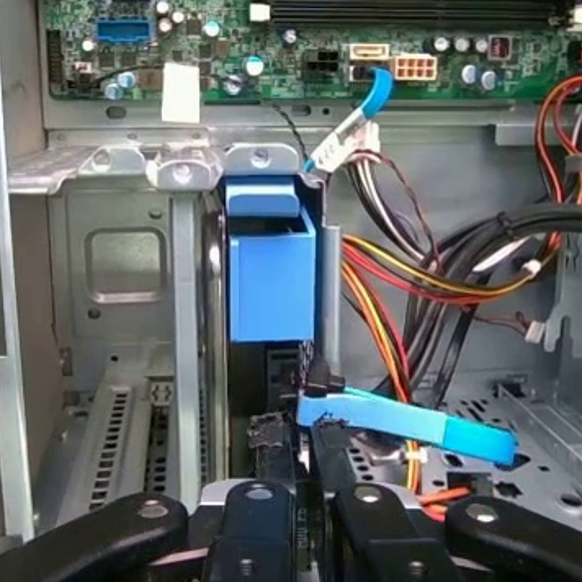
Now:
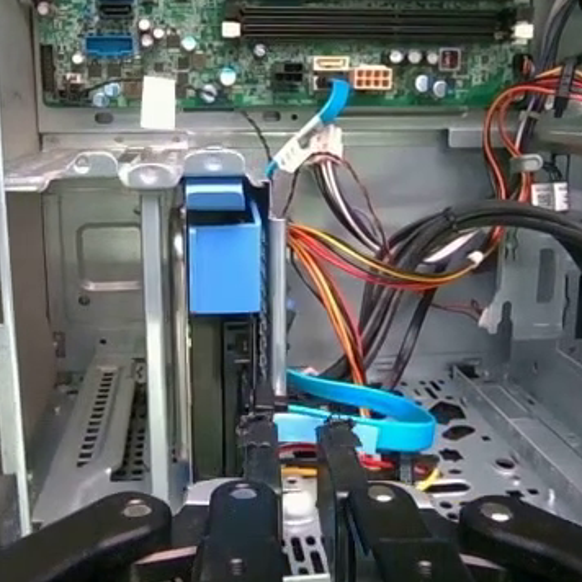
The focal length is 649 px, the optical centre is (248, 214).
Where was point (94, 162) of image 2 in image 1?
[115, 159]
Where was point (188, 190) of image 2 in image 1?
[230, 192]
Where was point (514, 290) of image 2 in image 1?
[574, 303]
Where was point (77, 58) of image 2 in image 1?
[87, 45]
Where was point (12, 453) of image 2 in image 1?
[17, 510]
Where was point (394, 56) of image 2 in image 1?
[439, 43]
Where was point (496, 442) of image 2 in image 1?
[556, 473]
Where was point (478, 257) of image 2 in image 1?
[535, 266]
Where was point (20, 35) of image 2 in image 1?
[24, 17]
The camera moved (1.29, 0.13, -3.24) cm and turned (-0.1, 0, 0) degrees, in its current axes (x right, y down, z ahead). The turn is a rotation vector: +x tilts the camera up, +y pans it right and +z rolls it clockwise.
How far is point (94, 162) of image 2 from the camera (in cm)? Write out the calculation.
Same point in image 1: (115, 159)
Lens distortion: small
With the camera's turn undone = (115, 159) rotated by (0.1, 0, 0) degrees = (115, 158)
Shift in x = 115 - 94 = 21 px
Pixels from centre = 115 - 248 = -133 px
Depth = (focal length * move right - pixels from centre * move ahead) / shift = (649 * 1.29 - (-133) * (-3.24)) / 21 = (837.21 - 430.92) / 21 = 406.29 / 21 = 19.3 cm
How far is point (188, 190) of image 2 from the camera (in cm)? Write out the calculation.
Same point in image 1: (230, 192)
Lens distortion: small
With the camera's turn undone = (230, 192) rotated by (0.1, 0, 0) degrees = (230, 191)
Shift in x = 230 - 188 = 42 px
Pixels from centre = 230 - 248 = -18 px
Depth = (focal length * move right - pixels from centre * move ahead) / shift = (649 * 1.29 - (-18) * (-3.24)) / 42 = (837.21 - 58.32) / 42 = 778.89 / 42 = 18.5 cm
